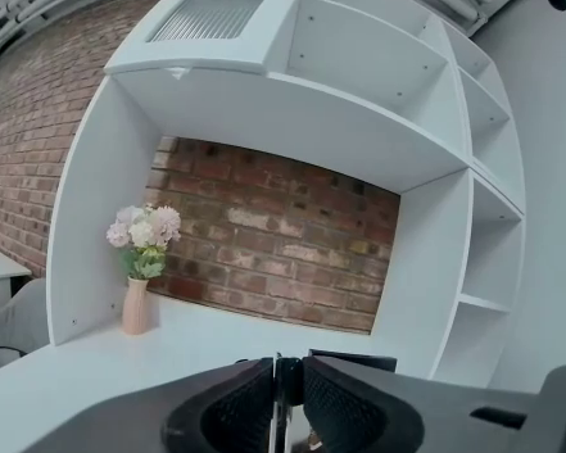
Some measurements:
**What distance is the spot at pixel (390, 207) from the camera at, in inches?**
The camera is 23.7 inches from the spot at pixel (390, 207).

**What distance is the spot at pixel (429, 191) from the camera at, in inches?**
The camera is 16.0 inches from the spot at pixel (429, 191).

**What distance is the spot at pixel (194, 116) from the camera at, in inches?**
The camera is 15.6 inches from the spot at pixel (194, 116).

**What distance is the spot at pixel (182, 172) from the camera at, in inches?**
The camera is 21.7 inches from the spot at pixel (182, 172).

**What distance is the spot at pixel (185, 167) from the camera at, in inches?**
The camera is 21.8 inches from the spot at pixel (185, 167).

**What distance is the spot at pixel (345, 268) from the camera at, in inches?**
The camera is 22.1 inches from the spot at pixel (345, 268).

